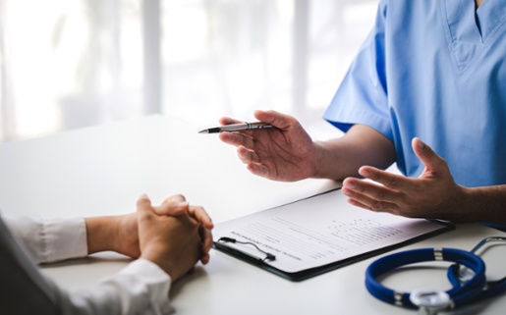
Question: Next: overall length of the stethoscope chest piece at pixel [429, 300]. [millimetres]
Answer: About 46 mm.

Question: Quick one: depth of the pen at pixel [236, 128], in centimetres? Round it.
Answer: About 179 cm.

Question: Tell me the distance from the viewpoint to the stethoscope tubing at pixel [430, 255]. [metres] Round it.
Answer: About 1.51 m.

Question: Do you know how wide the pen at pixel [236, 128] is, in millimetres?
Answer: About 11 mm.

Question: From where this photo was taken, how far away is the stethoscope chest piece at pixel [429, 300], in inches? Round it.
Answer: About 53 in.

